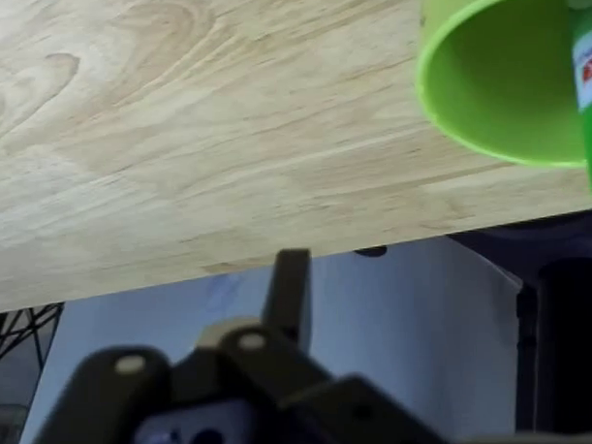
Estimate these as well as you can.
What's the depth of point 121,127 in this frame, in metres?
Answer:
Estimated at 0.443 m.
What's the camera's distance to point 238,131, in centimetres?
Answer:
It's about 42.4 cm away.
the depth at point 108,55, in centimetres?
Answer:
37.7 cm, roughly.
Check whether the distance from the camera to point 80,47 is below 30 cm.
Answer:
No.
